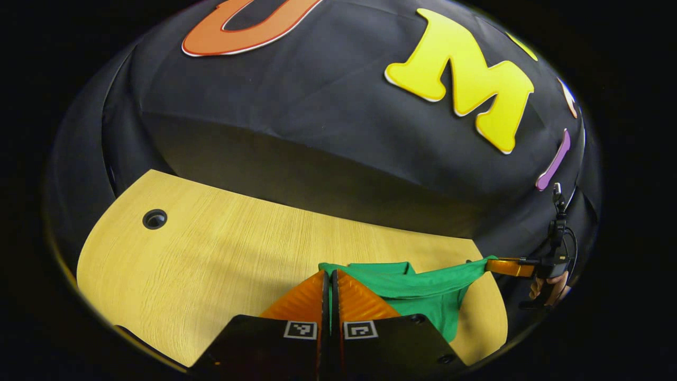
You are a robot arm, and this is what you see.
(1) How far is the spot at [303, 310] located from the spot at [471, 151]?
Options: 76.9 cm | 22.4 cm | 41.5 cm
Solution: 41.5 cm
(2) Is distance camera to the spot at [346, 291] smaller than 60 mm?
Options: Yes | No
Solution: No
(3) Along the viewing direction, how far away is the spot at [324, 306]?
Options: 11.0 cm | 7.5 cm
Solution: 7.5 cm
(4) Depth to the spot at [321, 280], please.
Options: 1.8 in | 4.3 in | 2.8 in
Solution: 4.3 in
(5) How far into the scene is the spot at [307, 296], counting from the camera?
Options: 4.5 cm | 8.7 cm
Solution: 8.7 cm
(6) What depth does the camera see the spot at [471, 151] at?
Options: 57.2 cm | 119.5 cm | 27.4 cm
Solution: 27.4 cm
